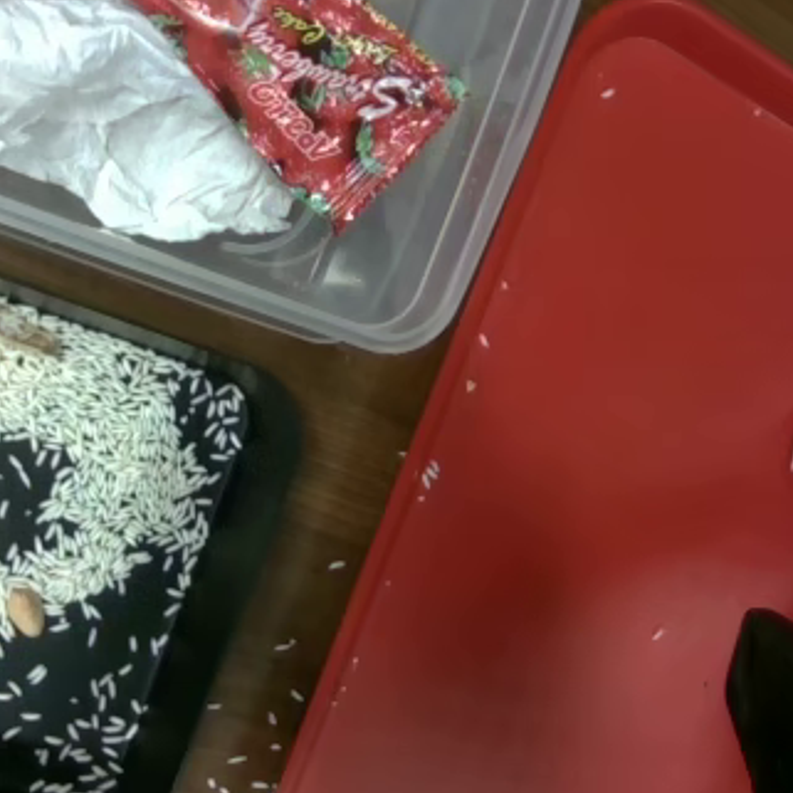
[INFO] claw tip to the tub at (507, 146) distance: 10 inches
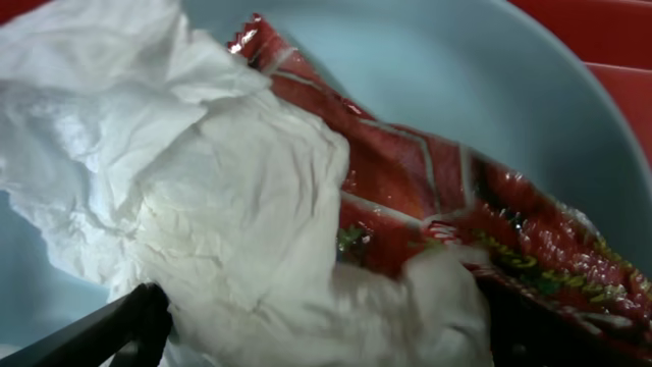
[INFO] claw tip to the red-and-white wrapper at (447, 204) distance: 2 inches
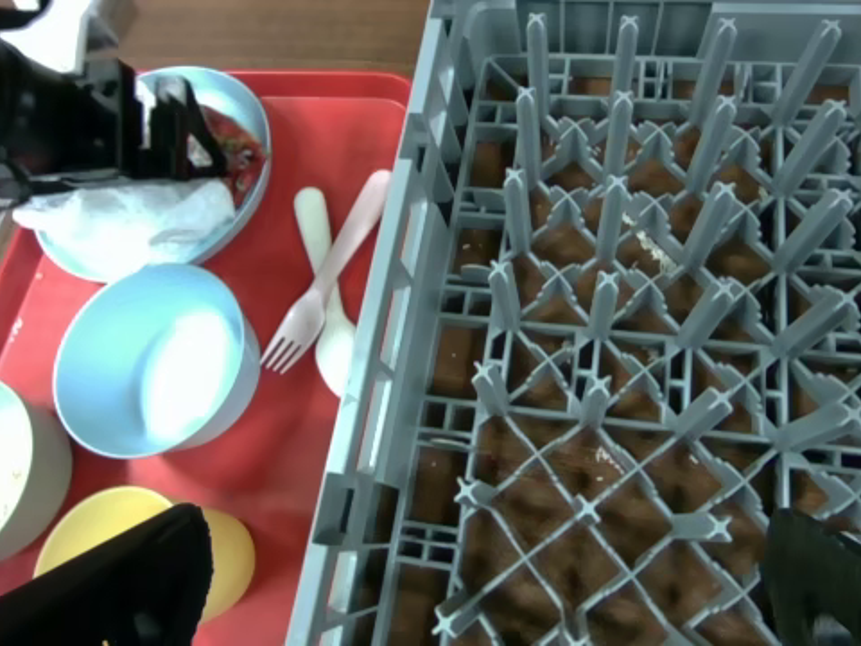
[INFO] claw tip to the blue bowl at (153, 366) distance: 14 inches
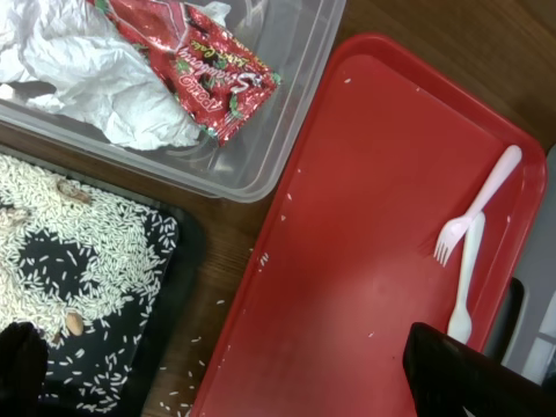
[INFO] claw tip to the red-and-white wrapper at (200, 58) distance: 7 inches
